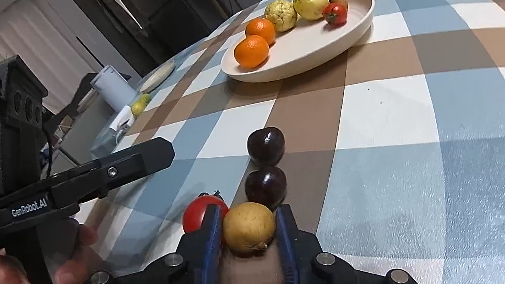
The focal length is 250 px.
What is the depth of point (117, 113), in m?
1.202
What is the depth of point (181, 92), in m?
0.400
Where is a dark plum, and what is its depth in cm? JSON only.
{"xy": [266, 144], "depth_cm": 16.6}
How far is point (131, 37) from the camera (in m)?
2.660
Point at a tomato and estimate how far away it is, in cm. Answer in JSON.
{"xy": [335, 13], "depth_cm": 23.7}
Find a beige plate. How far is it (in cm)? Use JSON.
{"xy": [301, 44], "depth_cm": 26.7}
